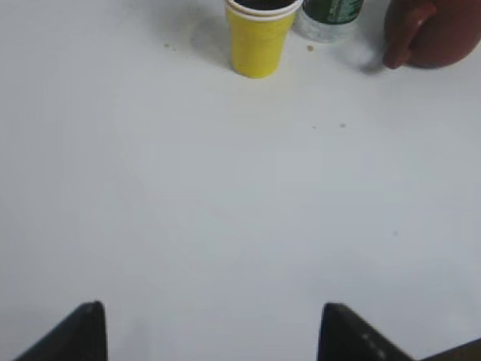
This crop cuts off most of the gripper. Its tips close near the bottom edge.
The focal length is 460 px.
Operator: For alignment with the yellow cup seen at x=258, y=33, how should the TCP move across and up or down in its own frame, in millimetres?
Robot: You'd move 45 millimetres to the right and 74 millimetres up.
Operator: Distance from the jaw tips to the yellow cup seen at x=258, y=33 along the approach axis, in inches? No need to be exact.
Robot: 13 inches or so.
